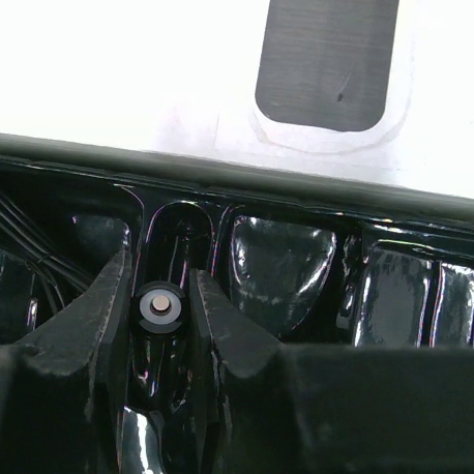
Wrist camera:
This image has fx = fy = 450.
What direction, left or right, puts the gripper in line with the black moulded tray at <341, 274>?
(a) left
(b) right
b
Which way should I jog the tool to line it up with the box at <82, 70>, left or right?
(a) right
(b) left
b
Find the distance between the black moulded tray at <341, 274> and the camera.
(a) 17.2 centimeters
(b) 65.7 centimeters
(c) 33.6 centimeters
(d) 8.8 centimeters
a
How far is it, along the gripper's heading, from the fingertips to the box at <82, 70>?
(a) 4.6 centimeters
(b) 7.1 centimeters
b
